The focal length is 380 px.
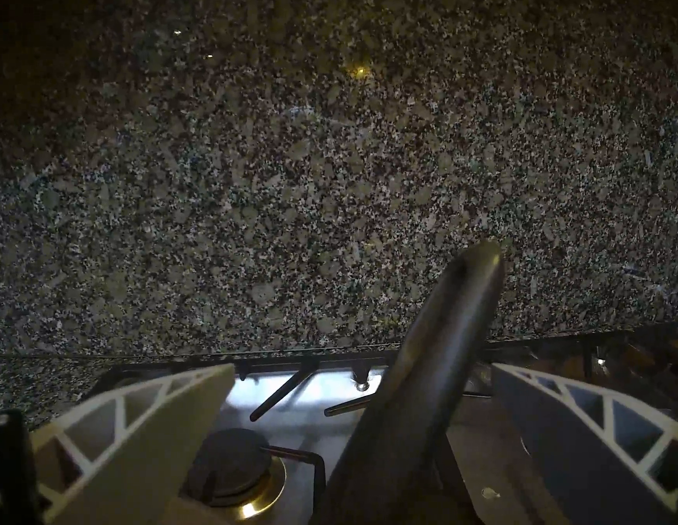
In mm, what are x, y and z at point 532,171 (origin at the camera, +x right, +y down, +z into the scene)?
(223, -107, 418)

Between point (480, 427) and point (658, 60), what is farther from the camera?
point (658, 60)

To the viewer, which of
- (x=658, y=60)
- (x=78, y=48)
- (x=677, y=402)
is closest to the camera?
(x=677, y=402)

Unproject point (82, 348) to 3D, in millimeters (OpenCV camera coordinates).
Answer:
(-325, 108, 457)

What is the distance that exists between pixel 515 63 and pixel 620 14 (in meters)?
0.158

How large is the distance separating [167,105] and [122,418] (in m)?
0.387

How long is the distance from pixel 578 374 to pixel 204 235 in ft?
1.386

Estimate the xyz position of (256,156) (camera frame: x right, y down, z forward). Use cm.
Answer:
(-8.8, -11.2, 40.2)

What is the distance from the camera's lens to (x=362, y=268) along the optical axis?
443 millimetres

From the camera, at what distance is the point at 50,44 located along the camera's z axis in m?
0.353

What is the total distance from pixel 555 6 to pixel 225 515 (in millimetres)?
577

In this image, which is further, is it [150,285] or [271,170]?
[150,285]

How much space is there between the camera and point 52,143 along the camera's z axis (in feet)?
1.263

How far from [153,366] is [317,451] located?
0.660 feet

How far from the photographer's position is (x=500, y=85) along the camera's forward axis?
389 mm

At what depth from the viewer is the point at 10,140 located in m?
0.380

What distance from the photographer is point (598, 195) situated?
42.9 cm

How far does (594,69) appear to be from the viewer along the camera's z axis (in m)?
0.384

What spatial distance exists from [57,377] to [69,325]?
64mm

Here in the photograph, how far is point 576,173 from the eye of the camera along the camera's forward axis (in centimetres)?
42.0

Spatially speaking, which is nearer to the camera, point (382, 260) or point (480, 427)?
point (480, 427)

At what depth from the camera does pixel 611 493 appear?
5.8 cm

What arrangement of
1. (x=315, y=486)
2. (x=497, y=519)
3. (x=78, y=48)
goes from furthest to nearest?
(x=78, y=48) → (x=315, y=486) → (x=497, y=519)
